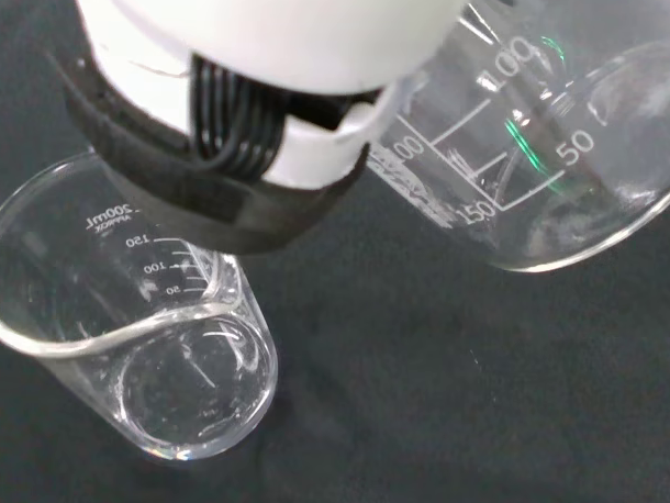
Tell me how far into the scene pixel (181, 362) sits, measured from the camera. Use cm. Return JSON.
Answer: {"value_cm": 26.9}
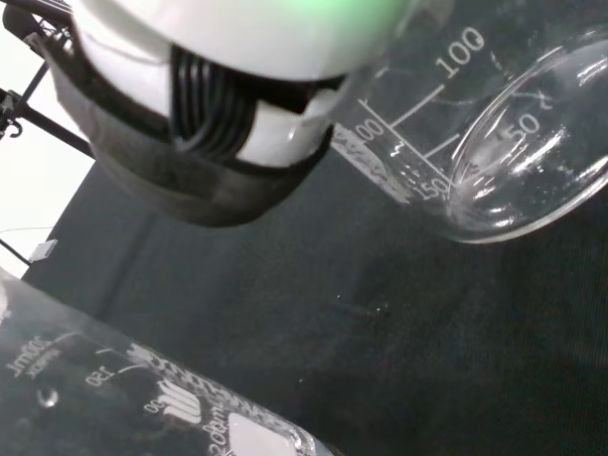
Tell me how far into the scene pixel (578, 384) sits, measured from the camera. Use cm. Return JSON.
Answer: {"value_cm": 12.9}
